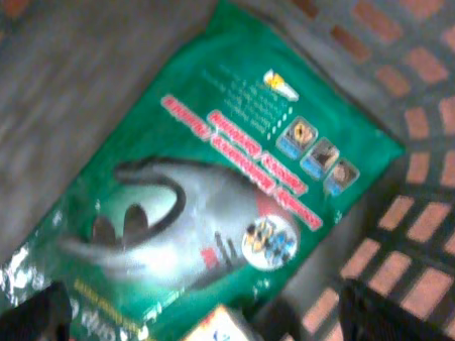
how much to move the arm left or right and up or down so it lines up with the green packet seen at (240, 157)
No need to be exact. -> 0.02 metres to the right, 0.00 metres up
fingertips to the green packet seen at (240, 157), forward component along the gripper's axis only? No need to be exact. -> roughly 0.10 metres
